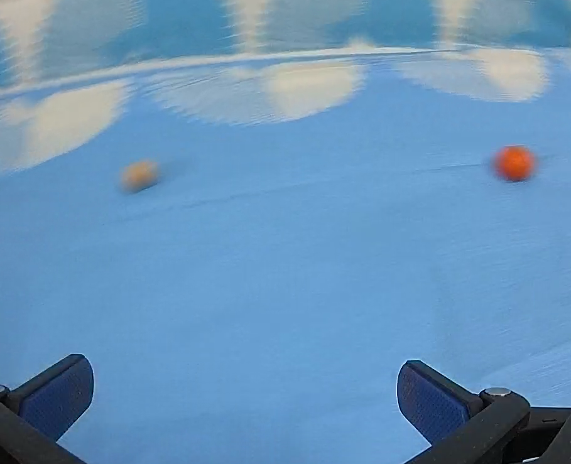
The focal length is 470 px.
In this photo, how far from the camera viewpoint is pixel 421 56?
2.059 ft

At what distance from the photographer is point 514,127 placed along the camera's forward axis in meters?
0.504

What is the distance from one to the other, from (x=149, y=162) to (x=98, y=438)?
26.4 centimetres

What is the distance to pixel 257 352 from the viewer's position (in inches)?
12.02

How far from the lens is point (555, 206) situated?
40.6 cm

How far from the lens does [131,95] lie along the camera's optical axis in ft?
1.854

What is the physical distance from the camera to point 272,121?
20.15 inches

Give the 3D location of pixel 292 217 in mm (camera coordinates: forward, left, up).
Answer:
(402, -6, 12)

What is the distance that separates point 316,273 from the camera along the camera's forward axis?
35.6cm

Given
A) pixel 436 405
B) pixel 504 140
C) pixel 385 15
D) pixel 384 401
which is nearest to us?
pixel 436 405

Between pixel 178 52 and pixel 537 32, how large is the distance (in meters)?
0.586

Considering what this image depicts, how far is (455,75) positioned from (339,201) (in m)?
0.318

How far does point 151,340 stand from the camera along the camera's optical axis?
31.4 centimetres

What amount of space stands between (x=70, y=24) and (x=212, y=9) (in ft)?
0.623

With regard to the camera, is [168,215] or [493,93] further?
[493,93]

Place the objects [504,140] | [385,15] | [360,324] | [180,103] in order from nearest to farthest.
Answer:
1. [360,324]
2. [504,140]
3. [180,103]
4. [385,15]

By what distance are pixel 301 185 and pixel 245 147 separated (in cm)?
8.4

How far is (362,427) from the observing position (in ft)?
0.863

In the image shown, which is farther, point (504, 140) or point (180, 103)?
point (180, 103)

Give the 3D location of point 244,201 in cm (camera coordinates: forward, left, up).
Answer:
(41.7, 3.6, 2.7)

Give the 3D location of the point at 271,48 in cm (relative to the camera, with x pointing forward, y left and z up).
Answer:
(61.5, 1.7, 25.4)

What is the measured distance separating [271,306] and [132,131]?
296 mm

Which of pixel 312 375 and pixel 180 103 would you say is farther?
pixel 180 103
